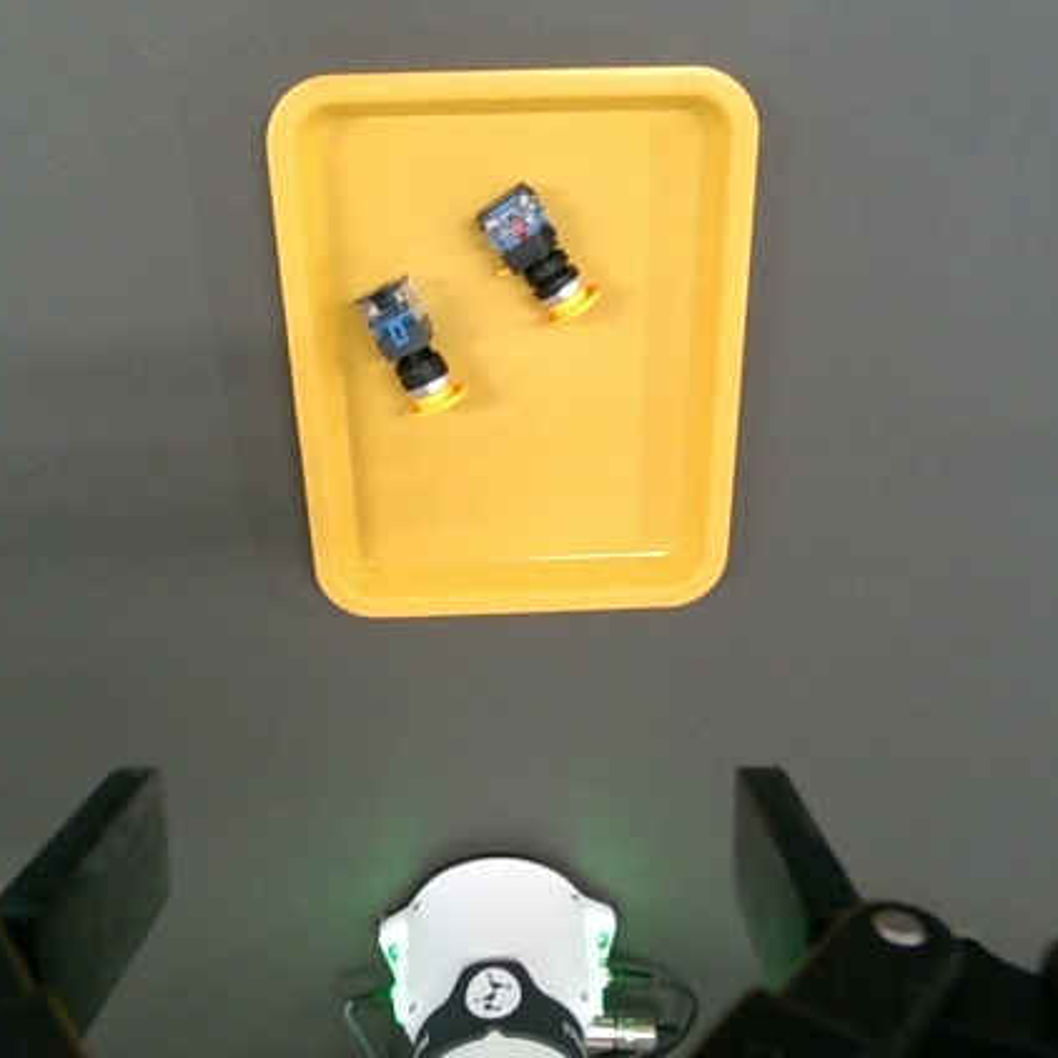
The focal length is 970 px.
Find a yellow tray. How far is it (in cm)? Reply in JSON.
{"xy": [575, 482], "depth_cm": 63.5}
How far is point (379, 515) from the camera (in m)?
0.639
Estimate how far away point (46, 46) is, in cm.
52.4
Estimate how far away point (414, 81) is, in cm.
50.6
